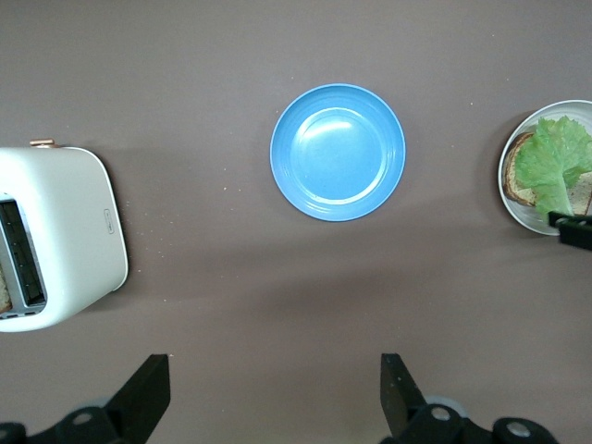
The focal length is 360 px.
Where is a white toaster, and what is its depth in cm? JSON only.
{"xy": [62, 247], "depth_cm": 43.0}
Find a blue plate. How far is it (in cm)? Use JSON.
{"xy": [338, 139], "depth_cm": 53.8}
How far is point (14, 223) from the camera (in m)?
0.424
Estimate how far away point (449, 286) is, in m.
0.583
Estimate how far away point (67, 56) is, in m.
0.527
